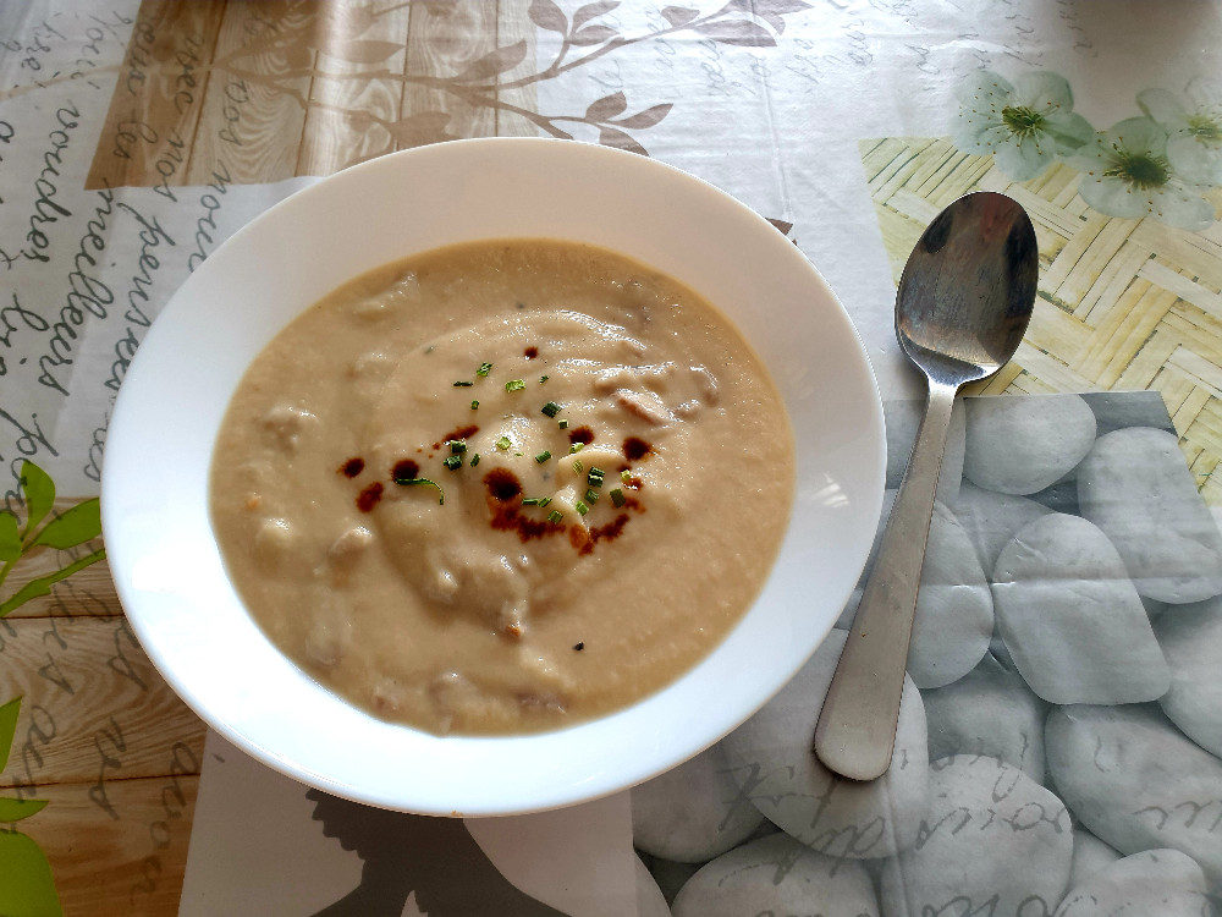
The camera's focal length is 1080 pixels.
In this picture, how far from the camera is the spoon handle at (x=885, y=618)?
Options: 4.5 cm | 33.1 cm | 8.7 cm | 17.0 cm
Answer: 33.1 cm
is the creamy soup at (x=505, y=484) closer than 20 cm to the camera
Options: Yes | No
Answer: No
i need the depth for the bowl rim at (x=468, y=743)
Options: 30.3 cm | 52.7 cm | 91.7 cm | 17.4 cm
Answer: 30.3 cm
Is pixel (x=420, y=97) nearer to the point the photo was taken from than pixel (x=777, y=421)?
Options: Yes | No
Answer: No
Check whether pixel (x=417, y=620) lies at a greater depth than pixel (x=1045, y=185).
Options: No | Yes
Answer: No
